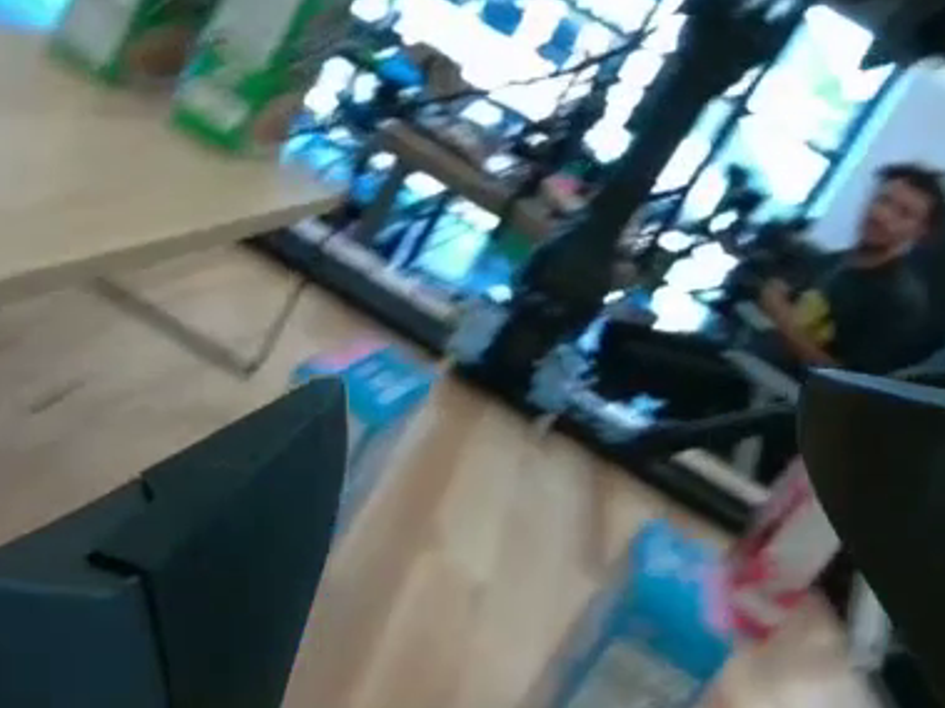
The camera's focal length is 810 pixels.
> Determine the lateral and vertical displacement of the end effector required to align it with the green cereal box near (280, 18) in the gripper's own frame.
left 12.7 cm / up 3.6 cm
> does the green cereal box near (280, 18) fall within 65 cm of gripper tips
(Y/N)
Y
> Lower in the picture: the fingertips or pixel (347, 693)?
pixel (347, 693)
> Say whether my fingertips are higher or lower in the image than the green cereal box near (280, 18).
lower
